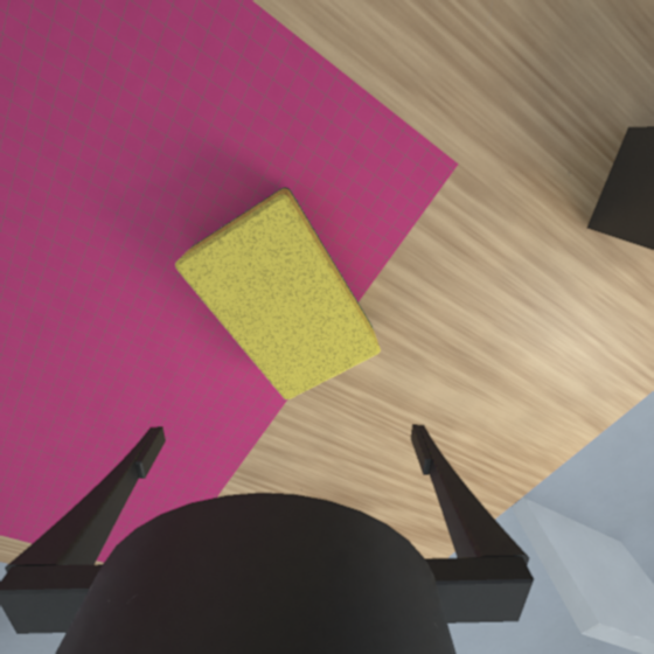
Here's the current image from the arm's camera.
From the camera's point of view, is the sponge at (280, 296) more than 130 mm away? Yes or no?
yes
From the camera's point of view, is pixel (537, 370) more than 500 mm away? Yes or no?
no
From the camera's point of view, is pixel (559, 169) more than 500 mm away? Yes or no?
no
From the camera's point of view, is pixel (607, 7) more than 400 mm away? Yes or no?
no
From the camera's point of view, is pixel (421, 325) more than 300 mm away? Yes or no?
no
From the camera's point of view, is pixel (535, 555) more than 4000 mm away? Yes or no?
no
